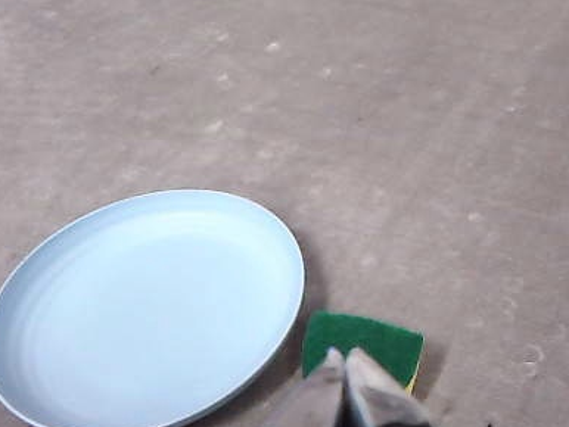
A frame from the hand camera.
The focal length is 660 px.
The camera's distance to the plate at column 145, row 312 comes out to 43.9 centimetres.
The camera's distance to the point at column 67, row 243 comes out to 48.0 centimetres.
The camera's distance to the point at column 310, row 81 comes out to 62.9 centimetres.
The camera's distance to the point at column 500, row 389 comes out to 35.9 centimetres.
The camera's distance to the point at column 342, row 25 comes out to 70.4 centimetres.
The camera's distance to the point at column 386, row 309 comes out to 41.5 centimetres.
The camera sees the point at column 552, row 200 at a depth of 46.2 centimetres.
